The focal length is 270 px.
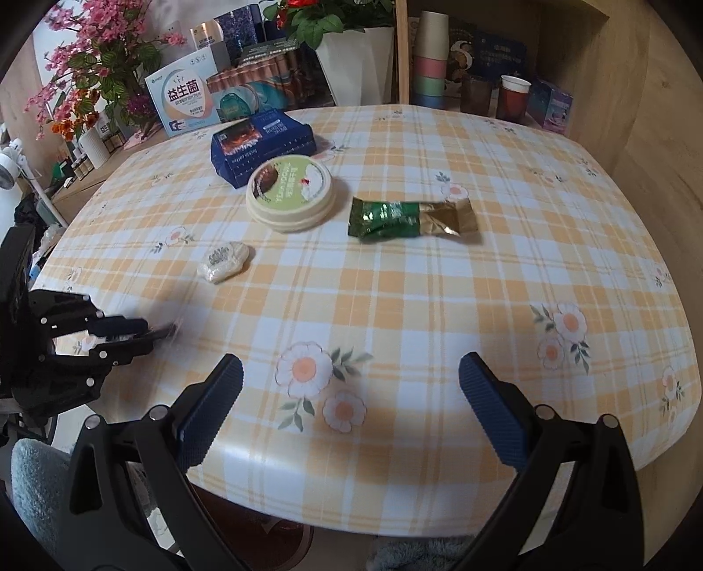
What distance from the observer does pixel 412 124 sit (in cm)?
38.0

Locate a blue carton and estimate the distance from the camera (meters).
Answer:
[263,145], 0.287 meters

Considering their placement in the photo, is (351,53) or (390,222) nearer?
(390,222)

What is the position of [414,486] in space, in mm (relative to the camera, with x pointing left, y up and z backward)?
(-37, -120, -122)

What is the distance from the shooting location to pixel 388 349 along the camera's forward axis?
0.576 feet

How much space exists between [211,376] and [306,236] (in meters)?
0.17

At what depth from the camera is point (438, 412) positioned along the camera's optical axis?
5.82 inches

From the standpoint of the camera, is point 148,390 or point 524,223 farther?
point 524,223

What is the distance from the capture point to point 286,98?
0.47m

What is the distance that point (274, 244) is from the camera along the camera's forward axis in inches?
9.44

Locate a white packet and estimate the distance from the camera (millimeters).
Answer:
[224, 261], 217 millimeters

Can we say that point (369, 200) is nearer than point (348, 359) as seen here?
No

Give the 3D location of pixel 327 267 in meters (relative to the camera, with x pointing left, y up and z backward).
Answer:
(0.020, 0.011, -0.220)

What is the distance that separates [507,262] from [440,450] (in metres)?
0.16

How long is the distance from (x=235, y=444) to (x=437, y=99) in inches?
24.58

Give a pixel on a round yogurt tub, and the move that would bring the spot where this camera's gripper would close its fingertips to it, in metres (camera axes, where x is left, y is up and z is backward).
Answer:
(290,193), offset (0.058, 0.117, -0.105)

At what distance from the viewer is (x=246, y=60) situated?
493 millimetres

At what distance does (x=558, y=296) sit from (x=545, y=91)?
579 millimetres

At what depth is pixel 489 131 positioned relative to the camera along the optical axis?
14.53 inches

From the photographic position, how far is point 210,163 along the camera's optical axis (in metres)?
0.37
